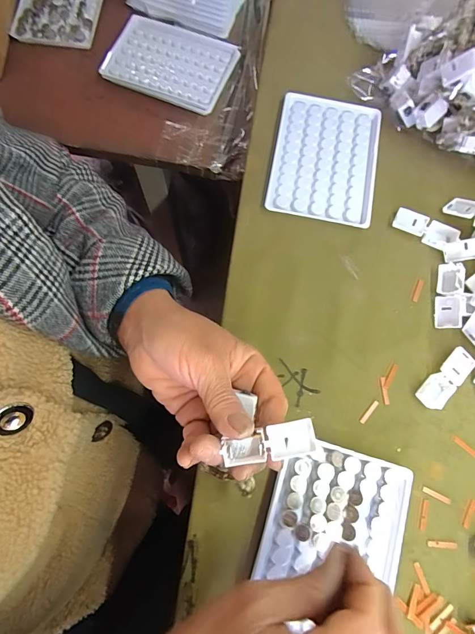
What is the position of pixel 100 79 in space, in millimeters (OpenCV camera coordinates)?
(-153, -265, 411)

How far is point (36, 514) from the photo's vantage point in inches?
9.23

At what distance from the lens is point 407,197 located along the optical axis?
34.1cm

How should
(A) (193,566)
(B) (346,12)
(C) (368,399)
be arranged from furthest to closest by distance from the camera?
1. (B) (346,12)
2. (C) (368,399)
3. (A) (193,566)

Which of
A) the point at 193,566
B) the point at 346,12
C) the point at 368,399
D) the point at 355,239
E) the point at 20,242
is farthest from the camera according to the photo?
the point at 346,12

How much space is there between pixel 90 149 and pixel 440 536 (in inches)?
18.77

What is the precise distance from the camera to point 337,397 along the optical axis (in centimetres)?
29.3

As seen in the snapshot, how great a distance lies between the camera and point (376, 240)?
329 millimetres

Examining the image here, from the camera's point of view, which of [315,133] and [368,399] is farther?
[315,133]

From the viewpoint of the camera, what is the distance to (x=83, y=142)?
0.398 m

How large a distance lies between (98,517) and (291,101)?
17.21 inches

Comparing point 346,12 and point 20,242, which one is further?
point 346,12

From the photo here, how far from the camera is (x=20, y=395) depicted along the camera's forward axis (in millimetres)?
225

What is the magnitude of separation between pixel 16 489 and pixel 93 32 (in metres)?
0.486

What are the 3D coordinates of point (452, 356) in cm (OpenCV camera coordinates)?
(17.4, 3.2, 29.9)

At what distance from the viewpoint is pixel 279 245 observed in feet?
1.067

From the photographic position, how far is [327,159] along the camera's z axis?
344mm

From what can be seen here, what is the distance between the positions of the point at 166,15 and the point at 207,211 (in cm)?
56.0

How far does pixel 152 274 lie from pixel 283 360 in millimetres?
125

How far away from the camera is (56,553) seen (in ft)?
1.026

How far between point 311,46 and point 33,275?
37.3 cm

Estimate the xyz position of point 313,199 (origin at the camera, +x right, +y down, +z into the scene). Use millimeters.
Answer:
(69, -106, 334)

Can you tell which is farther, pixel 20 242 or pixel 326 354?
pixel 326 354
